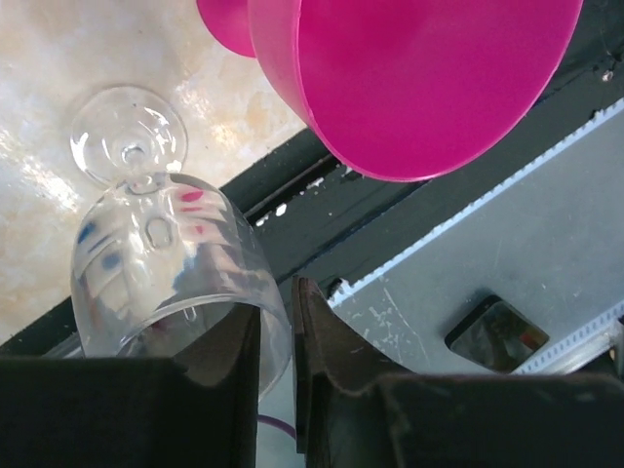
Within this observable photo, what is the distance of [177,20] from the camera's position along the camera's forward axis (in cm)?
22.5

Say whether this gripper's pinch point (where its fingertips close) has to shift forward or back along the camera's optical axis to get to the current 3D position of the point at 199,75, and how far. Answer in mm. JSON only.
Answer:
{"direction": "forward", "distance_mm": 96}

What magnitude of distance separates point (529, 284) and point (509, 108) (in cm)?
42.6

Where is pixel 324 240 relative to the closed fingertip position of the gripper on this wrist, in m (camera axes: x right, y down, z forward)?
(0.020, -0.014, 0.200)

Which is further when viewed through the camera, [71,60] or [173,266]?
[71,60]

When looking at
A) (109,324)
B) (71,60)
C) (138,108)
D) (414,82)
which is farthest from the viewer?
(138,108)

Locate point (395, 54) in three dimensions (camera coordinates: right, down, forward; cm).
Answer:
(3.0, -6.5, 15.5)

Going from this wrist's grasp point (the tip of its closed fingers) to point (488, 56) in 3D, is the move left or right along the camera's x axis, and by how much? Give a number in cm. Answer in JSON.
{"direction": "right", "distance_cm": 6.6}

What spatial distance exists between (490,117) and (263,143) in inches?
6.96

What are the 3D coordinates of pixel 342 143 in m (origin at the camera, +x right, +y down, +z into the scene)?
(0.009, -0.026, 0.122)

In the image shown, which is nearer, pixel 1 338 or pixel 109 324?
pixel 109 324

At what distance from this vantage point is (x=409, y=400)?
3.4 centimetres

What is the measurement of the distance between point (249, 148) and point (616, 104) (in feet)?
1.101

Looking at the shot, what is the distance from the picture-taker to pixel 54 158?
23.7cm

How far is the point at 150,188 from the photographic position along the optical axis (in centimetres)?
13.7

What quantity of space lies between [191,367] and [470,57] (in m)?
0.128

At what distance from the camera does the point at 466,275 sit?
446 mm

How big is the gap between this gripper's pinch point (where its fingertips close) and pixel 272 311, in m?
0.017

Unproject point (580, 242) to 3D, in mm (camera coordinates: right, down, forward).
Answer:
(302, 10, 494)

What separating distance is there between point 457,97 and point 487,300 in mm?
388

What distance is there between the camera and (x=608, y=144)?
1.378 ft

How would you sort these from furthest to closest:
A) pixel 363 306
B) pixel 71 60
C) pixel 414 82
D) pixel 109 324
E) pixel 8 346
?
pixel 363 306
pixel 8 346
pixel 71 60
pixel 414 82
pixel 109 324

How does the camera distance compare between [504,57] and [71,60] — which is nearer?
[504,57]

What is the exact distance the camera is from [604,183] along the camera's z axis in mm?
451

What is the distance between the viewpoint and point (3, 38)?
0.198 meters

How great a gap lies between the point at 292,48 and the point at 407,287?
1.155 feet

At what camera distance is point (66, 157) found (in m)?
0.240
